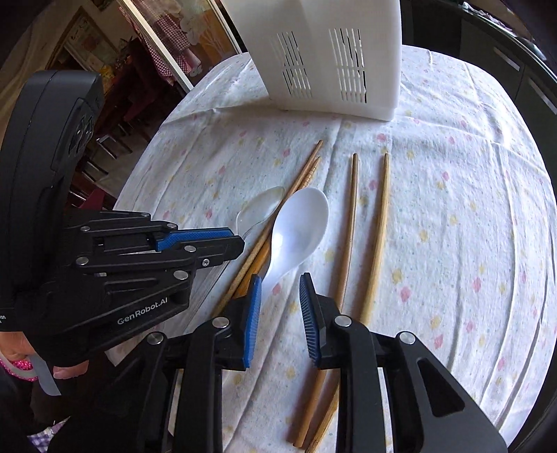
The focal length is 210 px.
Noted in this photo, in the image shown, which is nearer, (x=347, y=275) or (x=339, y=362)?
(x=339, y=362)

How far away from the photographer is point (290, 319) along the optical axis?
0.134m

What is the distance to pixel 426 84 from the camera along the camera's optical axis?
0.172 metres

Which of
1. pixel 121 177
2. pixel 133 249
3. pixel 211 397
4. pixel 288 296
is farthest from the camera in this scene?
pixel 121 177

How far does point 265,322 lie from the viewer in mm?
138

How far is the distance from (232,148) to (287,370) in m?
0.208

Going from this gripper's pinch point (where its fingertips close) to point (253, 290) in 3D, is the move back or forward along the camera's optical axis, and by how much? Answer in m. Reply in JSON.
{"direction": "back", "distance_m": 0.026}

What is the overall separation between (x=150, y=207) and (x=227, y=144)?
0.388 ft

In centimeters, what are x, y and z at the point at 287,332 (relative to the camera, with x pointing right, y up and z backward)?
(0.7, -6.8, -13.0)

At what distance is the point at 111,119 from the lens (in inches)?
57.48

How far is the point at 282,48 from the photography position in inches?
5.30

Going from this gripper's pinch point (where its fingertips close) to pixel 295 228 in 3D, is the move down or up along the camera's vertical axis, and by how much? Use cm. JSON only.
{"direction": "up", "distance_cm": 3.7}

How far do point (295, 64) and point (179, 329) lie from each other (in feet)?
0.822

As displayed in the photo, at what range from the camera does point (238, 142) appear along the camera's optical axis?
0.213 metres

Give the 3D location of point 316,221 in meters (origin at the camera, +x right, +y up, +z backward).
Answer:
(0.028, 0.006, -0.146)

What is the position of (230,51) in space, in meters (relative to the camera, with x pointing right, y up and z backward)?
(-0.341, 1.339, -1.164)

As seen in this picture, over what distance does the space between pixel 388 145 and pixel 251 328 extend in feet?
0.561

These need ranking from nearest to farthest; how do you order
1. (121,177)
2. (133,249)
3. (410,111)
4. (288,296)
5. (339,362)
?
(339,362)
(133,249)
(288,296)
(410,111)
(121,177)

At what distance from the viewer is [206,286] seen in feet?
0.533

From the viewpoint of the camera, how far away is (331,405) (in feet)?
0.329

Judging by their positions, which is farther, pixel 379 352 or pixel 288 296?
pixel 288 296

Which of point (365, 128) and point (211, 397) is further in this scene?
point (365, 128)

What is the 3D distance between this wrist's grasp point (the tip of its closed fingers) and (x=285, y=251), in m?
0.030

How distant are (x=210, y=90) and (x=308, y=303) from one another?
0.371 meters

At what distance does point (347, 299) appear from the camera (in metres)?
0.127

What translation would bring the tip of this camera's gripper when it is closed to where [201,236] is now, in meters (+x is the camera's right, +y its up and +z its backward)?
(-0.053, 0.032, -0.012)

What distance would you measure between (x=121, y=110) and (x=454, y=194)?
8.304 ft
